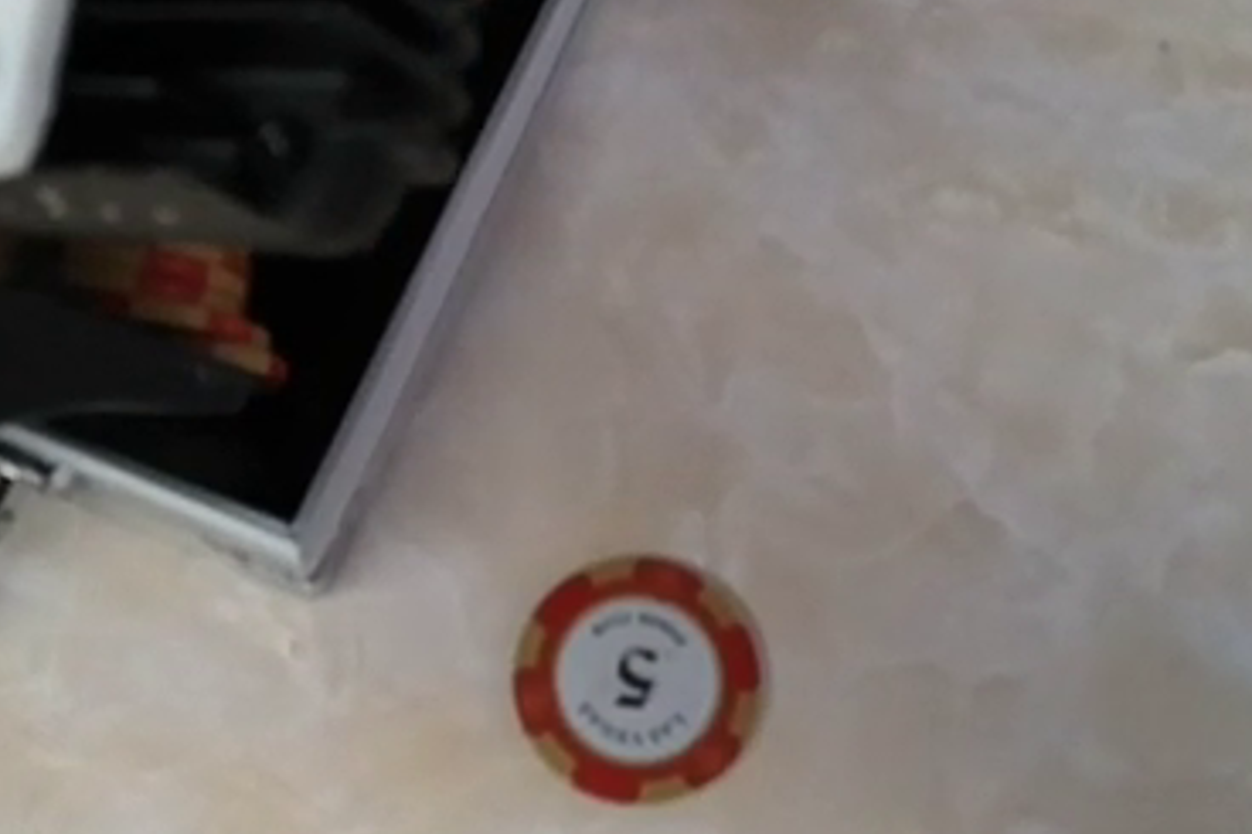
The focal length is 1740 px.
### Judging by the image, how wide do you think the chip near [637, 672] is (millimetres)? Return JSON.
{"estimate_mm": 40}

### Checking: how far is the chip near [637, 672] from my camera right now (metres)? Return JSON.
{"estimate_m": 0.275}

